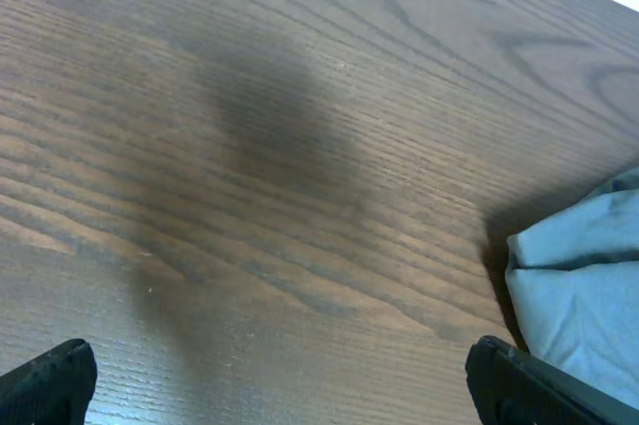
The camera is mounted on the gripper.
Distance the end effector must still advance to come level with the grey cloth @ (588, 274)?
A) 29.1 cm
B) 16.3 cm
C) 9.2 cm
-> B
Does the grey cloth @ (588, 274) lie left or right of the jaws?
A) right
B) left
-> A
